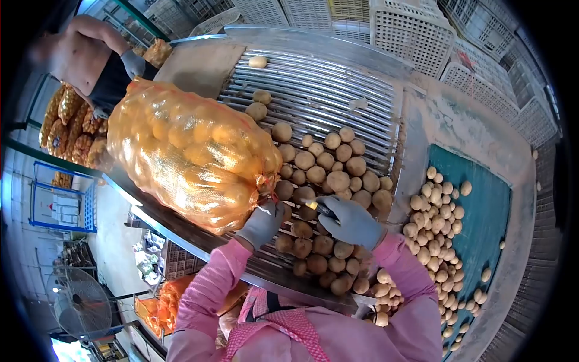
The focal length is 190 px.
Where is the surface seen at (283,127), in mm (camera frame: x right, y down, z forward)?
(2, -164, 515)

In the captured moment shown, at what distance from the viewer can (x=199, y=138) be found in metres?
0.319

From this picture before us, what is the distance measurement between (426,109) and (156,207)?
1132 millimetres

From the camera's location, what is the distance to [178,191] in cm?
32.3

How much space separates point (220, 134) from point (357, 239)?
0.315m

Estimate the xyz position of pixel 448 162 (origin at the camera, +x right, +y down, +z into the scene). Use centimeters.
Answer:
(73.2, -9.8, 57.7)

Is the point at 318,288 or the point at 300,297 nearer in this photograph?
the point at 300,297

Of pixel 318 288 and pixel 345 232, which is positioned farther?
pixel 318 288

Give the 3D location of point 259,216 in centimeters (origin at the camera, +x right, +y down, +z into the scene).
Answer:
(-4.9, 6.6, 38.9)

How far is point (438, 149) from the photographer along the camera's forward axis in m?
0.595

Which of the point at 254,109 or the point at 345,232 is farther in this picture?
the point at 254,109

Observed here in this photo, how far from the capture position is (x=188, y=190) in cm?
31.9

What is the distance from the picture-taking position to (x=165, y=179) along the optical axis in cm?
32.4

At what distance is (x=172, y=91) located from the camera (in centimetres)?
40.3

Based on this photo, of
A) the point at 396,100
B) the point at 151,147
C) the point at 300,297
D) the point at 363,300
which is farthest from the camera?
the point at 396,100

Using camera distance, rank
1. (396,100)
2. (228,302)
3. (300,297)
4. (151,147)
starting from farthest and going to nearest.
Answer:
(228,302)
(396,100)
(300,297)
(151,147)

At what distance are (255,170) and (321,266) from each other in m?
0.302

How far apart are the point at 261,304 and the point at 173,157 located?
0.415 meters

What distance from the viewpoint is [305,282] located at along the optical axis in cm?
47.3

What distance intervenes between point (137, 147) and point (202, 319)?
0.394 metres

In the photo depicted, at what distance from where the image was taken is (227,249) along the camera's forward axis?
34.4 centimetres

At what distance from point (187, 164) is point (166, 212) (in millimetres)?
372

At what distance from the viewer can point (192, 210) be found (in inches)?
13.19
